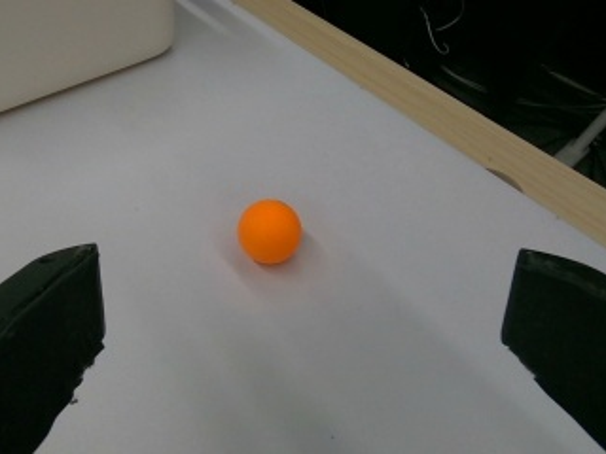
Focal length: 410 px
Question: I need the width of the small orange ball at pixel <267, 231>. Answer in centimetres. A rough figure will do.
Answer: 4 cm.

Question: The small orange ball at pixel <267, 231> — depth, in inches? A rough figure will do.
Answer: 9 in.

